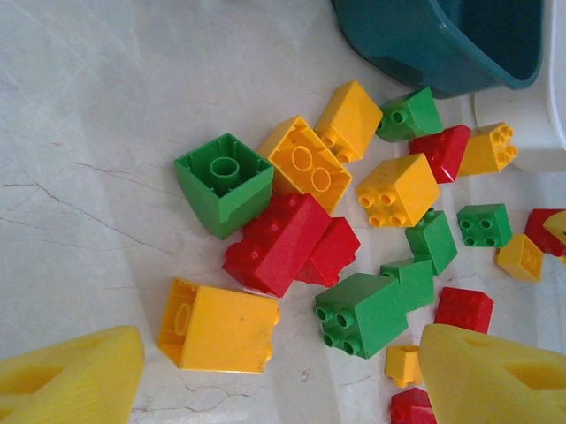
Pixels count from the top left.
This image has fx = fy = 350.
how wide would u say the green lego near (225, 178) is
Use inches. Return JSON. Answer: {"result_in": 1.6}
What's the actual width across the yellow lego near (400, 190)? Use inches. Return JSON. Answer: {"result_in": 1.9}
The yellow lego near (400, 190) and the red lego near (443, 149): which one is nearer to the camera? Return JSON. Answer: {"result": "yellow lego"}
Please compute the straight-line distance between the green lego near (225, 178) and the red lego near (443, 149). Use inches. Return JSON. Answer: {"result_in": 6.5}
